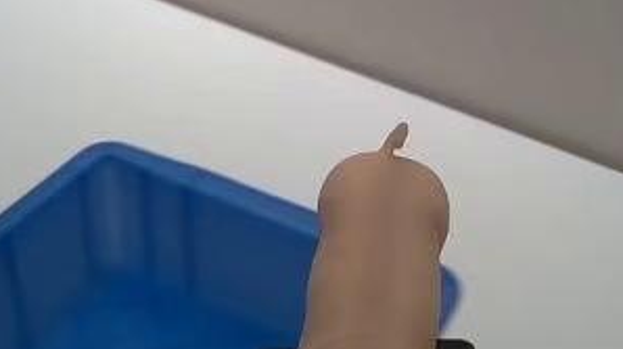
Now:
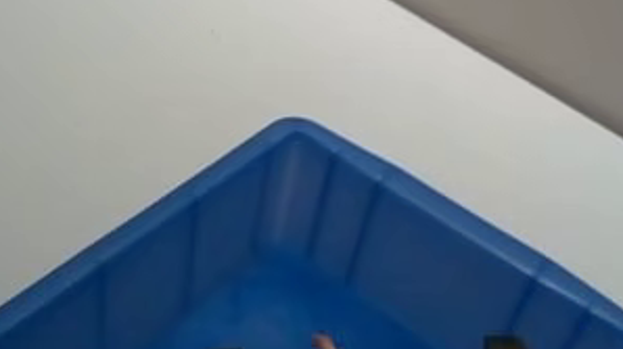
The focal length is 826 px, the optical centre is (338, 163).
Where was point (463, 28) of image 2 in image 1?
[296, 36]
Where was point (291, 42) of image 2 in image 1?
[127, 79]
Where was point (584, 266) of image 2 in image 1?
hidden
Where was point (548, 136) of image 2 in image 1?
[385, 121]
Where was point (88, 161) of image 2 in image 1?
out of view
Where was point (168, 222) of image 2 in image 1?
out of view
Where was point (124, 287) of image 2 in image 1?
out of view
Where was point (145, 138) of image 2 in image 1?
out of view
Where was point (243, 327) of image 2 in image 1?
out of view
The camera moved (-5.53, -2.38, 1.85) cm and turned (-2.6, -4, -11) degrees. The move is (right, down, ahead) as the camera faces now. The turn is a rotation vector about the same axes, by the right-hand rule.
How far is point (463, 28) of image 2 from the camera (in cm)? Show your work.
Match in image 1: (296, 36)
Lens distortion: small
With the camera's turn undone = (296, 36) rotated by (2.6, 4, 11) degrees = (382, -3)
Shift in x = 382 - 463 = -81 px
Pixels from centre = 382 - 338 = 44 px
Depth = (focal length × move right - pixels from centre × move ahead) / shift = (826 × (-5.53) - 44 × 1.85) / (-81) = (-4567.78 - 81.4) / (-81) = -4649.18 / (-81) = 57.4 cm
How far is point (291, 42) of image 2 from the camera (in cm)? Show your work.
Match in image 1: (127, 79)
Lens distortion: small
With the camera's turn undone = (127, 79) rotated by (2.6, 4, 11) degrees = (209, 10)
Shift in x = 209 - 291 = -82 px
Pixels from centre = 209 - 338 = -129 px
Depth = (focal length × move right - pixels from centre × move ahead) / shift = (826 × (-5.53) - (-129) × 1.85) / (-82) = (-4567.78 - (-238.65)) / (-82) = -4329.13 / (-82) = 52.8 cm
